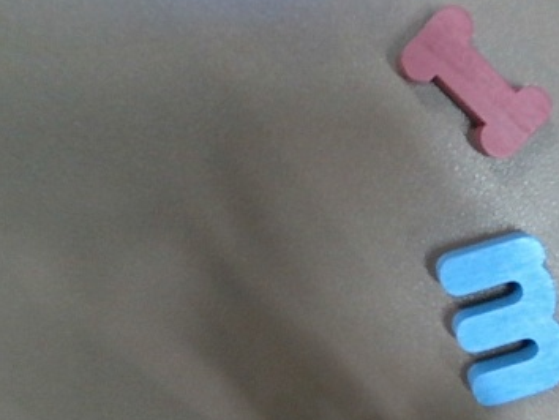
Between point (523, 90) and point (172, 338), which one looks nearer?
point (523, 90)

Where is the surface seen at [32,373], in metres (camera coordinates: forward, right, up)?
(0.151, -0.059, -0.040)

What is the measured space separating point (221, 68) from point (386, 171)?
43 mm

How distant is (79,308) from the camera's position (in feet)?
0.49

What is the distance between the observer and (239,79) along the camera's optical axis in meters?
0.14

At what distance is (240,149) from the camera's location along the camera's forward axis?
14.1cm

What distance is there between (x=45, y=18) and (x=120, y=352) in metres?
0.08

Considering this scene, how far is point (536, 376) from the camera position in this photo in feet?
0.43

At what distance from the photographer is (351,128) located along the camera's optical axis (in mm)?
137

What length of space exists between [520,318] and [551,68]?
0.06 m

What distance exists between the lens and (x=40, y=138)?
5.75 inches

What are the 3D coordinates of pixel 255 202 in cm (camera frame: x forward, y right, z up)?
(14.1, -0.5, 0.1)

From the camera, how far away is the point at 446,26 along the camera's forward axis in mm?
127

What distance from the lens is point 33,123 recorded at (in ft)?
0.48

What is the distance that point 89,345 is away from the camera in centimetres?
14.9

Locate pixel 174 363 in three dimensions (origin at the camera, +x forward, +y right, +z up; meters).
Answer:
(0.147, -0.025, -0.037)

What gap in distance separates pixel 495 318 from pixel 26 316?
0.359 ft

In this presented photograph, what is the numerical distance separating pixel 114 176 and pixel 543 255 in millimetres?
98

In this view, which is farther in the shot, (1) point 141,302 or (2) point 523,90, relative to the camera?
(1) point 141,302

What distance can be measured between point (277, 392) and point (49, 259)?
61mm
